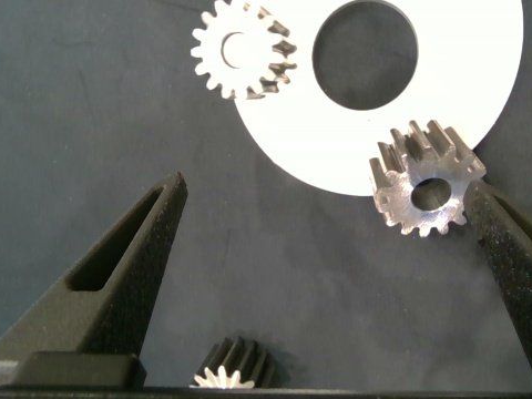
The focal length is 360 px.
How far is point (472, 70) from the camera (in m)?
0.16
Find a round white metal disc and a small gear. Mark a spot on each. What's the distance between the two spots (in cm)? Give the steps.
Round white metal disc: pixel (316, 136), depth ~ 18.6 cm
Small gear: pixel (245, 49), depth ~ 15.1 cm
Offset in the image plane ~ 4.4 cm
Depth offset = 18.6 - 15.1 = 3.5 cm
Straight-line distance = sqrt(offset in the image plane**2 + depth offset**2) = sqrt(4.4**2 + 3.5**2) = 5.6 cm
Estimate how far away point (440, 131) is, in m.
0.16
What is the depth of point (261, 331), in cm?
23.9
